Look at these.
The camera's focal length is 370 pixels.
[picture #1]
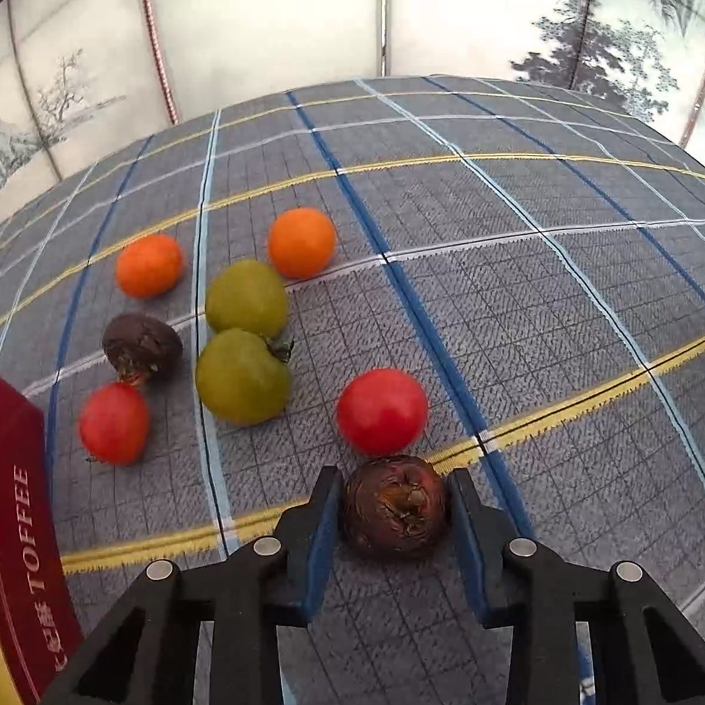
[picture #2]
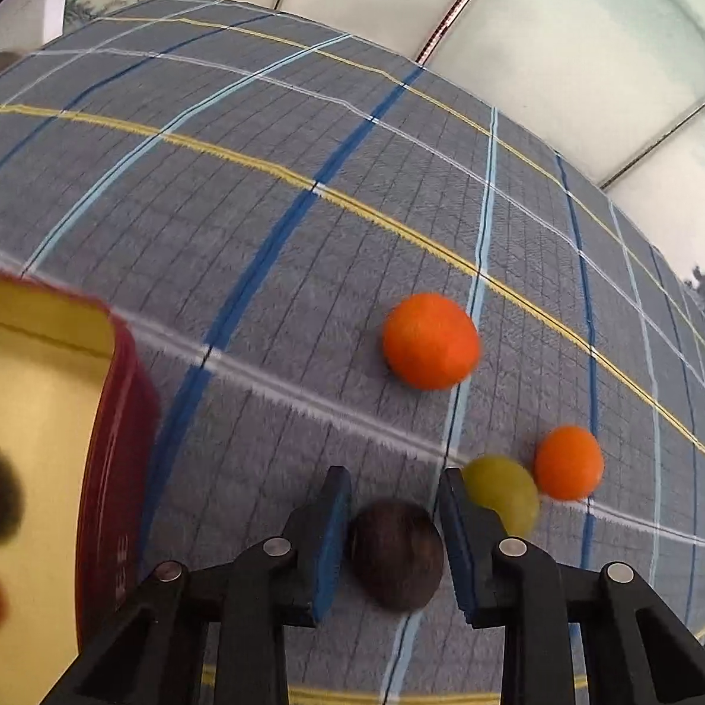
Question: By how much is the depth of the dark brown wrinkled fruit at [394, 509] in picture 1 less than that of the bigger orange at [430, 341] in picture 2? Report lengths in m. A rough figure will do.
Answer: 0.03

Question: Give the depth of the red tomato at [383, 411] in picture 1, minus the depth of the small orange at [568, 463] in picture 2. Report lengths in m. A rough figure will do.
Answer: -0.04

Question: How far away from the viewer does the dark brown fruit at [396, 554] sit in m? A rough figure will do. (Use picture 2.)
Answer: 0.11

